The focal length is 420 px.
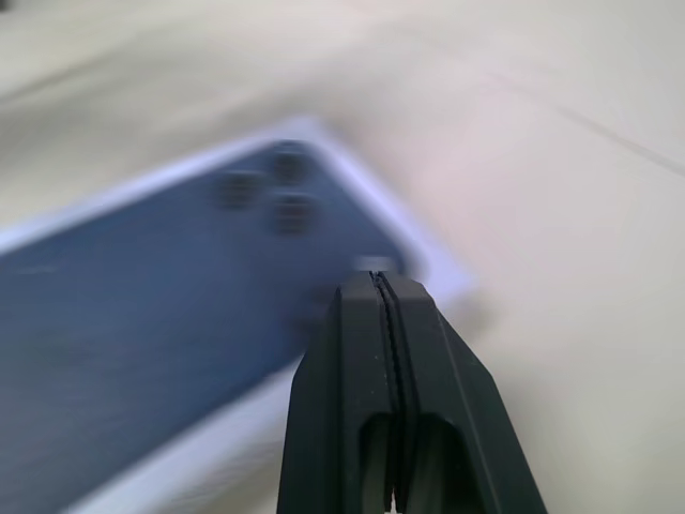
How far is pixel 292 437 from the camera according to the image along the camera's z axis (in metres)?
0.060

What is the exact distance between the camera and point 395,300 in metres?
0.076

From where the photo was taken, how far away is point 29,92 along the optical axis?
0.252m

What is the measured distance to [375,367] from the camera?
0.064 meters

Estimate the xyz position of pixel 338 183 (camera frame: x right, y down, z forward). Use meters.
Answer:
(0.001, -0.027, 0.156)

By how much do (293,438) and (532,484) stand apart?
32 millimetres

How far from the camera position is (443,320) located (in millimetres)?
75

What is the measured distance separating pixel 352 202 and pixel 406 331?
0.087 m

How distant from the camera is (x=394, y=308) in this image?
7.5cm

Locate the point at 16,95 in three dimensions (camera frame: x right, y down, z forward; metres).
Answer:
(-0.191, -0.096, 0.249)

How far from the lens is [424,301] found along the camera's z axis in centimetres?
7.6

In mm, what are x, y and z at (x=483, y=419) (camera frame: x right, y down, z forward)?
(21, 23, 59)

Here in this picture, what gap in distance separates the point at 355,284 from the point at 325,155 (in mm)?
95

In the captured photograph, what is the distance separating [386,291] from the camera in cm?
8.0

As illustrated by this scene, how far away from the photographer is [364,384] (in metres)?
0.061
